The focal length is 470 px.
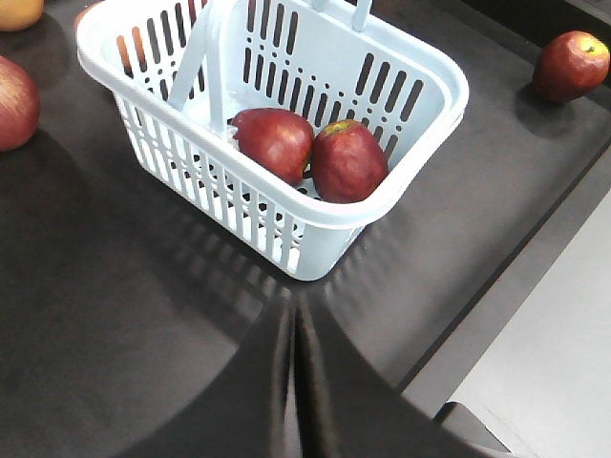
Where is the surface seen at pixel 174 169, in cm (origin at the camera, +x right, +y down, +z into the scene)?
(-10.9, -3.8, 42.3)

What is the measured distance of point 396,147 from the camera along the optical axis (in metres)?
0.448

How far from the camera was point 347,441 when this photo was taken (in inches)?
2.39

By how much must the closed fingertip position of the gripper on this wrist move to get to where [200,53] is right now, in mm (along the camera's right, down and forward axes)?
(-56, -123, 158)

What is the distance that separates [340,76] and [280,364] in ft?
1.291

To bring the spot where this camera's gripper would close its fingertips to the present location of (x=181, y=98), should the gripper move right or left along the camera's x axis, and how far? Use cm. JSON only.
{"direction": "left", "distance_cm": 7.7}

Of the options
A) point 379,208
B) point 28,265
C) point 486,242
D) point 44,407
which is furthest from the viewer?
point 486,242

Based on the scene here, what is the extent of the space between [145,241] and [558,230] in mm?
366

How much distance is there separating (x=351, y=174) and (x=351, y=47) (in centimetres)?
11.2

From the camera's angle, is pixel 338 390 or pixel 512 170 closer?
pixel 338 390

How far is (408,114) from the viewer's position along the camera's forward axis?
0.437 m

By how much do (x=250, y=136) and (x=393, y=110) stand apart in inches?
5.25

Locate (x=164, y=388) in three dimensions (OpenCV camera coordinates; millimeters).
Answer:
(-100, 136, 365)

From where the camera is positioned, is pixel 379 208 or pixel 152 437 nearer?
pixel 152 437

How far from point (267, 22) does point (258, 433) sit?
0.460 metres

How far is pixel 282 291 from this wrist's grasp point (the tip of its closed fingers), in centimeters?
30.3

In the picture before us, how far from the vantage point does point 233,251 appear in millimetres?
436

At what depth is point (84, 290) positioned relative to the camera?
0.399 m

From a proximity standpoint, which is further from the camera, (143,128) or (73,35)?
(73,35)

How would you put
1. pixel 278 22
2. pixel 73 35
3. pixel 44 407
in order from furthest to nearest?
1. pixel 73 35
2. pixel 278 22
3. pixel 44 407

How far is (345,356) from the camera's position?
0.087 m

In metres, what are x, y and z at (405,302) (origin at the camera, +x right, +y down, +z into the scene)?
(0.099, 0.082, 0.426)

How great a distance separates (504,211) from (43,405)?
0.451 meters

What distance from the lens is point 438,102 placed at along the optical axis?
385mm

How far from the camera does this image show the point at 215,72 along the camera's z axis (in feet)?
0.914

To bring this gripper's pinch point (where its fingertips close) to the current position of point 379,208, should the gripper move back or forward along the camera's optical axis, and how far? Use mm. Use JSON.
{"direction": "forward", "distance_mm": 183}

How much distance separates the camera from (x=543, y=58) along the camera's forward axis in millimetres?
573
